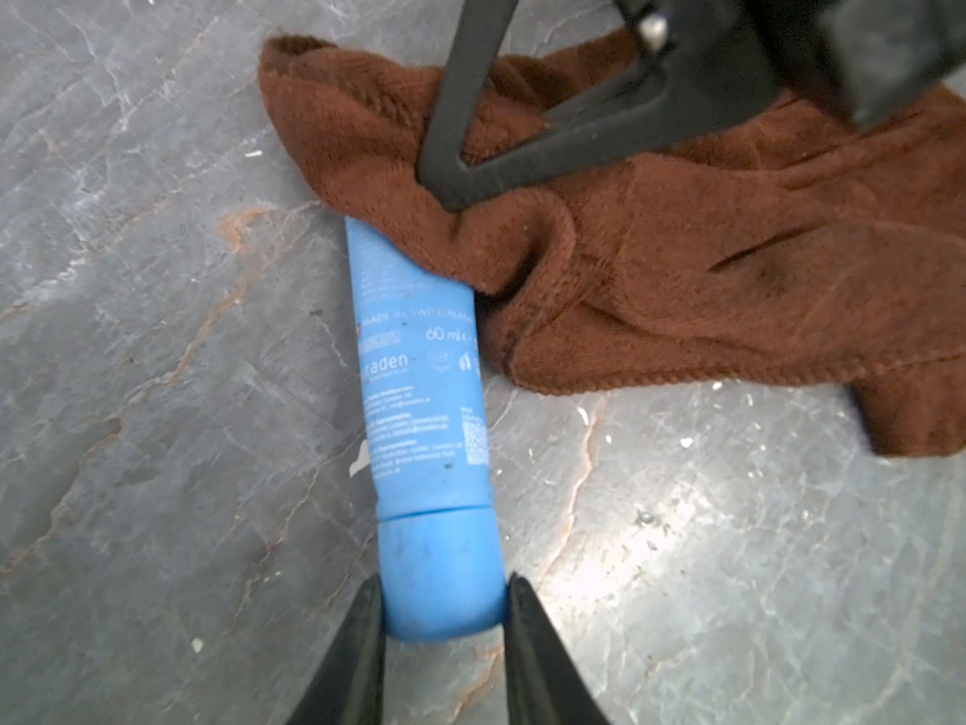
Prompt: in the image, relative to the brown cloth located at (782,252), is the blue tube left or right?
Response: left

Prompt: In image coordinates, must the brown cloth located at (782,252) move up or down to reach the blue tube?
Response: down

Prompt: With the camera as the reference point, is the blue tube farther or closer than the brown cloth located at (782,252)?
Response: closer

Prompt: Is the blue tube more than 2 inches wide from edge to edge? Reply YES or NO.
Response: NO

